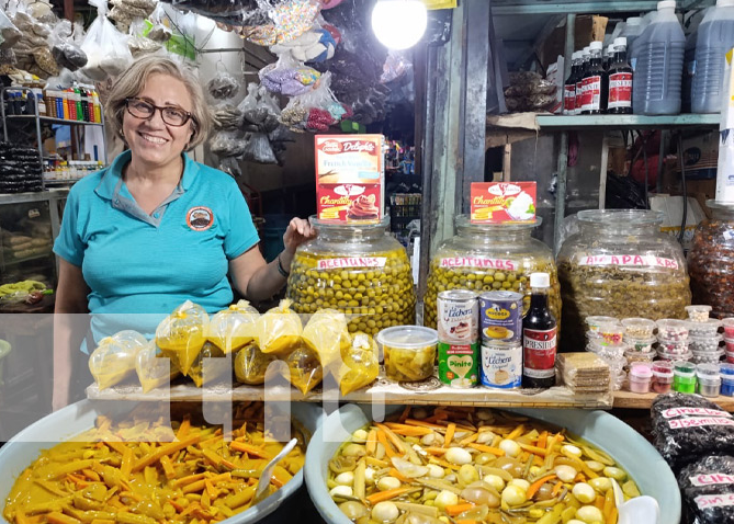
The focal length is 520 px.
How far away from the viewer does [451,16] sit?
1.71 meters

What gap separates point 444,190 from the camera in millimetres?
1822

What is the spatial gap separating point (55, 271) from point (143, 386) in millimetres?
4443

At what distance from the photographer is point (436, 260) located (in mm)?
1438

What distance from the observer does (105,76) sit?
12.0ft

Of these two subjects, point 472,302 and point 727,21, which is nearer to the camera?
point 472,302

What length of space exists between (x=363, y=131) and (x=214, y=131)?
2.12 m

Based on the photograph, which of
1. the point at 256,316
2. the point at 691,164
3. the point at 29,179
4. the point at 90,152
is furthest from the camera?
the point at 90,152

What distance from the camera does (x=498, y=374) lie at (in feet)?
3.83

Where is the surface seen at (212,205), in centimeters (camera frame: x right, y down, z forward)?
(-52, -19, 177)

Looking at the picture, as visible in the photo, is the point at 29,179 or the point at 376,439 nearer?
the point at 376,439

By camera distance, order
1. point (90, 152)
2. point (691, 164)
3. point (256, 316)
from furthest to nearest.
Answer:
point (90, 152) > point (691, 164) > point (256, 316)

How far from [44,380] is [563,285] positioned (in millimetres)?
3926

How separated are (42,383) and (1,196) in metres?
1.49

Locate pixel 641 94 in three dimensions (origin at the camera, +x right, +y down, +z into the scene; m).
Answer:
(0.90, -0.55, 1.71)

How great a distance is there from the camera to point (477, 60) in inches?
67.0

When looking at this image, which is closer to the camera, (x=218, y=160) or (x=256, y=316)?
(x=256, y=316)

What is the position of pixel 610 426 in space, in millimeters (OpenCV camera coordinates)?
(548, 372, 1173)

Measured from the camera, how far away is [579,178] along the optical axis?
2138 millimetres

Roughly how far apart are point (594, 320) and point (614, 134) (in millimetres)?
1639

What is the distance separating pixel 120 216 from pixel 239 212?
0.38 meters

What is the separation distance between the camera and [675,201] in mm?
2225

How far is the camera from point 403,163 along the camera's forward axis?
8.40 m
